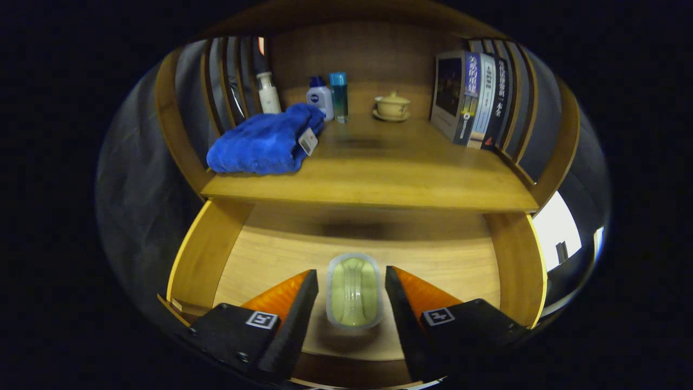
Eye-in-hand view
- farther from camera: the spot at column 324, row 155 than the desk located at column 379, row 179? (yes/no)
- yes
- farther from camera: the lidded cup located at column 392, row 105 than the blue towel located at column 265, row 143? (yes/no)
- yes
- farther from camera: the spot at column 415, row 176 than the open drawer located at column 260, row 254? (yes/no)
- no
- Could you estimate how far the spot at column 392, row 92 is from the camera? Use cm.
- 35 cm
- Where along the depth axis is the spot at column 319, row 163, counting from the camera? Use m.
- 0.26 m
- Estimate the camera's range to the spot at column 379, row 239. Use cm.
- 30 cm
